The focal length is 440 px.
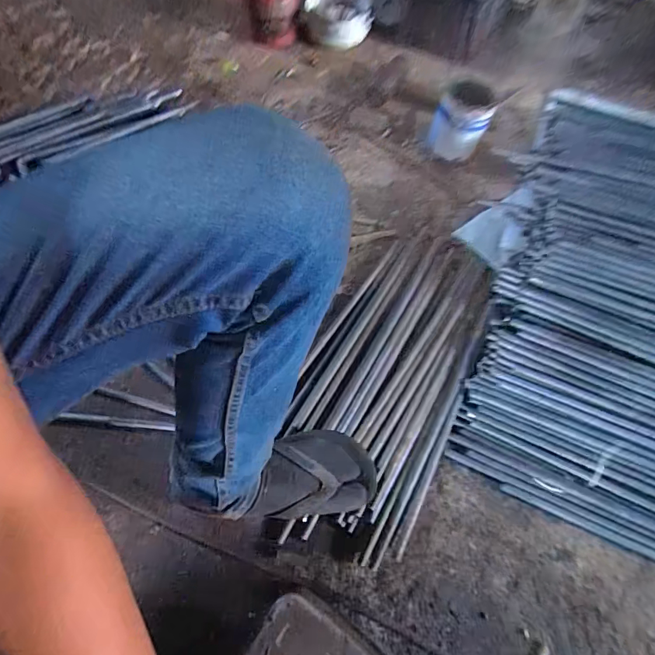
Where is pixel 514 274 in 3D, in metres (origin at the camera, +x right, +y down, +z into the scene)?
(0.308, -0.087, 0.719)

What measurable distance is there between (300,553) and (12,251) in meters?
0.486

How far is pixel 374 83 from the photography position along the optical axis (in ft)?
3.601

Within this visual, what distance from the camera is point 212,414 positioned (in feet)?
1.289

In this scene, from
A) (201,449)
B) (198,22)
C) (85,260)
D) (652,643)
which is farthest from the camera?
(198,22)

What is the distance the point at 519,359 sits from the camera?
675 mm

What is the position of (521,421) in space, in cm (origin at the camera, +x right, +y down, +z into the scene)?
(29.0, 14.1, 65.3)

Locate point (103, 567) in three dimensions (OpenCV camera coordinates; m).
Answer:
(-0.138, 0.148, 0.269)

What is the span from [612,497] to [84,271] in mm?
686

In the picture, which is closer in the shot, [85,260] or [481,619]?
[85,260]

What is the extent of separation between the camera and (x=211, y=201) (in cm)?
22.9

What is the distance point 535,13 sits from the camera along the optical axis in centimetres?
115.1

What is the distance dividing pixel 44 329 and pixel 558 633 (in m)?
0.654

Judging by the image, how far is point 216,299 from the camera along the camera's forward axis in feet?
0.832

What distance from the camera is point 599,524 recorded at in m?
0.589

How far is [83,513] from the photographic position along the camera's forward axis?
270mm

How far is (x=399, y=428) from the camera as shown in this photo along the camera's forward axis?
25.40 inches

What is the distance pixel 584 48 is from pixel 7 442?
5.248ft

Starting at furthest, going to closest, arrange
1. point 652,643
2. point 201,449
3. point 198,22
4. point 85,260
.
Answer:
point 198,22 → point 652,643 → point 201,449 → point 85,260

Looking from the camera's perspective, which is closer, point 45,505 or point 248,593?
point 45,505

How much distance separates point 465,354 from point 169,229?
1.863 feet

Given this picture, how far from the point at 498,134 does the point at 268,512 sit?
0.991 metres
